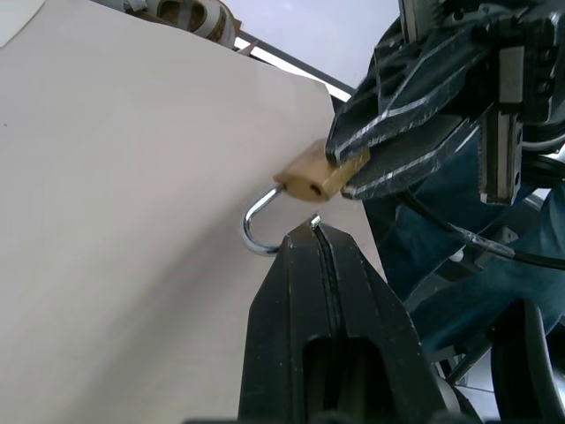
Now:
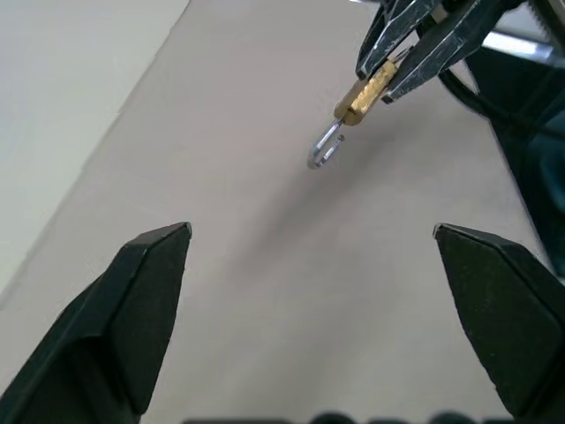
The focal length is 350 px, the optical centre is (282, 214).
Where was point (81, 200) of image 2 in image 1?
out of view
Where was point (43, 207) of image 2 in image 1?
out of view
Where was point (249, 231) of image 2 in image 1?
[77, 364]
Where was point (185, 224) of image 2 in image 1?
on the gripper
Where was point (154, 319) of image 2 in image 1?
on the gripper
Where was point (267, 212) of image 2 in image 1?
[109, 331]
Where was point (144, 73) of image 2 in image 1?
out of view
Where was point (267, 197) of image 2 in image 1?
[112, 306]
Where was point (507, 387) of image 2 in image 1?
on the gripper
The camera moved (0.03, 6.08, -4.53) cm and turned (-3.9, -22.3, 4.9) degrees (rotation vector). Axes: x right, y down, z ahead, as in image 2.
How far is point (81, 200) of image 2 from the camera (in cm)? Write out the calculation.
Match in image 1: out of view, so can't triangulate
Depth by eye ~ 28.0 cm
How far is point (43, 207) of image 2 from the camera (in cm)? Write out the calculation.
Match in image 1: out of view, so can't triangulate
Depth by eye ~ 27.3 cm
